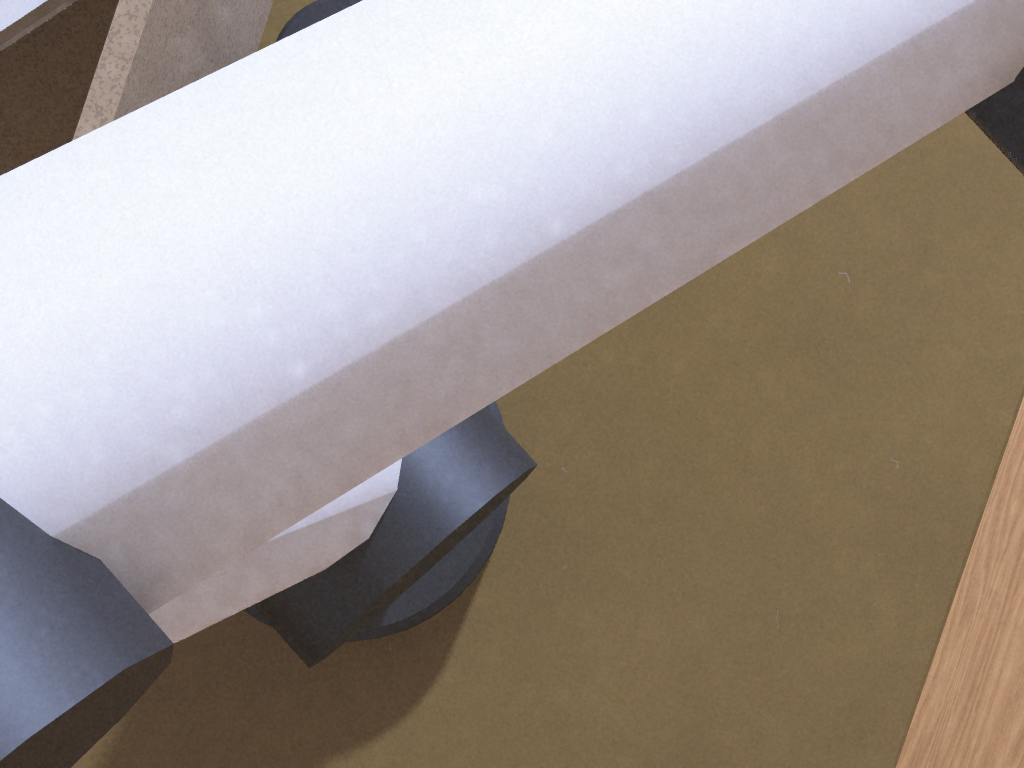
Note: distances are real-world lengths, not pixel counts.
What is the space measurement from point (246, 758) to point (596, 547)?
0.177m

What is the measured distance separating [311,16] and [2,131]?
0.196 metres

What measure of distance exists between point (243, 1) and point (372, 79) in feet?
1.754

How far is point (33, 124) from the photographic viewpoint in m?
0.992

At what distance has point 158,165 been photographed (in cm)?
39.8

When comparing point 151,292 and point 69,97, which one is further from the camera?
point 69,97

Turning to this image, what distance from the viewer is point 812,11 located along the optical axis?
0.457m

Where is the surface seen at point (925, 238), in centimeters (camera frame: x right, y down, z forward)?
(18.3, -6.5, 99.2)

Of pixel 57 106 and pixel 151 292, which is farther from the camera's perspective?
pixel 57 106

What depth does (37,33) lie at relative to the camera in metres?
0.997

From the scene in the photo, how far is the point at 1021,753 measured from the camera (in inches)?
63.28

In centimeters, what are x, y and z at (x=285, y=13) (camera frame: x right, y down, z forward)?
(-10.1, -16.6, 100.2)

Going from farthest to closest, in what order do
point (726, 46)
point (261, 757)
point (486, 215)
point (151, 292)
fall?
point (261, 757) > point (726, 46) > point (486, 215) > point (151, 292)

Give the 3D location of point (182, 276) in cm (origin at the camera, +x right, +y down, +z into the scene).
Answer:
(-5.7, -1.9, 38.6)

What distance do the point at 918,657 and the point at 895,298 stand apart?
0.158 meters

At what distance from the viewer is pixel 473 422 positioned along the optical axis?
0.782m

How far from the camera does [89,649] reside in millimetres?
352

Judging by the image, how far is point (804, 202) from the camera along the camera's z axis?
48.4 centimetres

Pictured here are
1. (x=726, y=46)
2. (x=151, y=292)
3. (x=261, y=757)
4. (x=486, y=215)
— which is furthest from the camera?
(x=261, y=757)

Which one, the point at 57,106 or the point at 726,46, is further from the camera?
the point at 57,106

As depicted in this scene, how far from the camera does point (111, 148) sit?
15.93 inches

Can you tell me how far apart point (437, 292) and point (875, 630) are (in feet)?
1.973

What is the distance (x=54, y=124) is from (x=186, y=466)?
0.639 m
